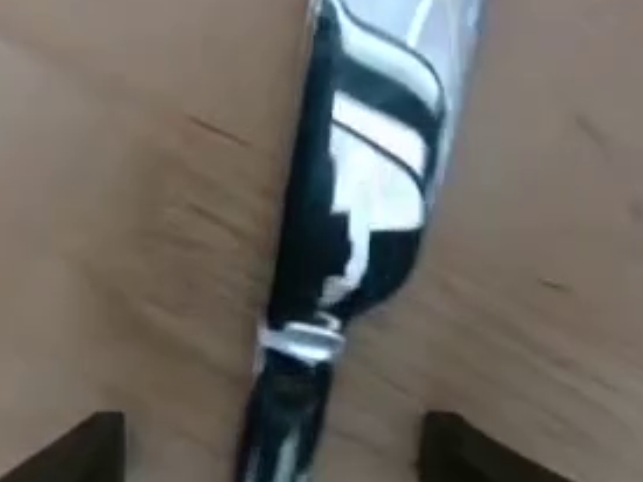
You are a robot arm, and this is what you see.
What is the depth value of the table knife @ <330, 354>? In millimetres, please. The depth is 87 millimetres.
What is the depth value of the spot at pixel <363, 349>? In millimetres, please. The depth is 87 millimetres.
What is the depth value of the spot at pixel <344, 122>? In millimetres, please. The depth is 83 millimetres.
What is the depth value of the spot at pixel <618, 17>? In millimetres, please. The depth is 84 millimetres.
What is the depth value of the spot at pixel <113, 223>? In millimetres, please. The depth is 80 millimetres.
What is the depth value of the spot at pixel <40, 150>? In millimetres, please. The depth is 77 millimetres.
